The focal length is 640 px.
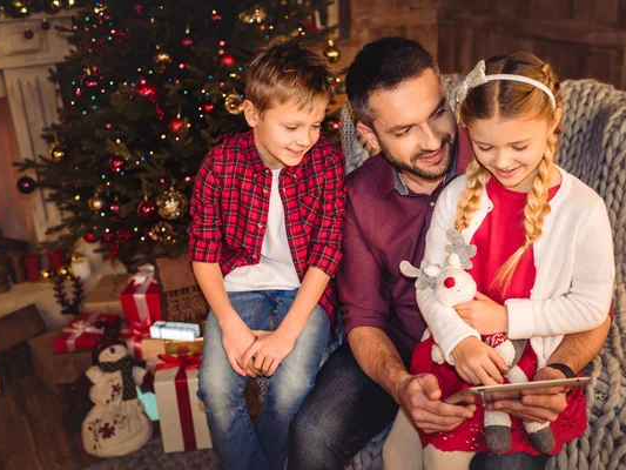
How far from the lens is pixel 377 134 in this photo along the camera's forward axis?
187 centimetres

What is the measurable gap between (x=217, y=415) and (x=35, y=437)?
1401 millimetres

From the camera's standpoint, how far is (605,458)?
1534 mm

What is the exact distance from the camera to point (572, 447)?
158 centimetres

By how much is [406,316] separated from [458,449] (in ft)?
1.66

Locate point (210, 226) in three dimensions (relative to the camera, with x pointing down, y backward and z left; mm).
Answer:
(-28, -2059, 329)

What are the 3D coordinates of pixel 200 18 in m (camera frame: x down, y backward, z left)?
(-0.98, -2.90, 0.51)

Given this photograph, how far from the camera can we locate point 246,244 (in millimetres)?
2097

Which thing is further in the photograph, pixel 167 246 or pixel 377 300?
pixel 167 246

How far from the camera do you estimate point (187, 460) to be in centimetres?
267

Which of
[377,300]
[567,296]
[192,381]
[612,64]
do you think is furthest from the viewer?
[612,64]

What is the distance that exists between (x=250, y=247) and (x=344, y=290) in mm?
344

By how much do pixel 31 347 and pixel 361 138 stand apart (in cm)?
220

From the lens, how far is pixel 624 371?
5.19 feet

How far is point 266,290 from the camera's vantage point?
2123 mm

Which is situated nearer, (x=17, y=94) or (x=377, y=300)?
(x=377, y=300)

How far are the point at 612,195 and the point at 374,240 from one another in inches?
28.3

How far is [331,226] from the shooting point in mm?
1989

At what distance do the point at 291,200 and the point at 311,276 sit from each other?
0.87 feet

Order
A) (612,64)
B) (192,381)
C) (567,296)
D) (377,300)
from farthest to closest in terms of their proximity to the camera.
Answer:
1. (612,64)
2. (192,381)
3. (377,300)
4. (567,296)

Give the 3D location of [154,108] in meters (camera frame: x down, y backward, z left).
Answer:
(-0.55, -2.81, 0.70)

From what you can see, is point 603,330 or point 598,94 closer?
point 603,330

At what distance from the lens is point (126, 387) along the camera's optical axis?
9.25ft
